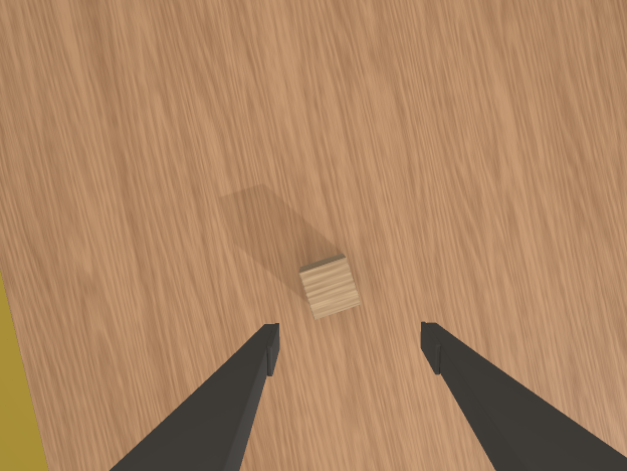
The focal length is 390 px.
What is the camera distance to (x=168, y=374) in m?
0.406

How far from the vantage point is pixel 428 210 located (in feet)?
1.303

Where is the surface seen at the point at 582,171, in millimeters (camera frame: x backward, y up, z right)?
(-395, 68, 285)

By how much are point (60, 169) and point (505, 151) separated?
1.495 ft

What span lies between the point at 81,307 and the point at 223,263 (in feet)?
0.487

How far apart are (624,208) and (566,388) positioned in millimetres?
202

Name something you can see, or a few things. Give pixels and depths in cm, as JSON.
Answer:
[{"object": "cube", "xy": [329, 286], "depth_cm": 35.5}]

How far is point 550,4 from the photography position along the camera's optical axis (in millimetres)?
386

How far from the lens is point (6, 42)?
1.281 ft

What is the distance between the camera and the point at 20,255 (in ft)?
1.315

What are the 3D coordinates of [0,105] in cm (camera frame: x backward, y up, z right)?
(-39.4, 13.0, -31.0)

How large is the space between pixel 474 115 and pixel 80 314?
452mm

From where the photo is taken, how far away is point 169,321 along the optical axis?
40.4 centimetres

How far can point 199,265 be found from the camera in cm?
40.1

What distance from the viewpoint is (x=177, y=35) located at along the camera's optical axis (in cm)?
38.9
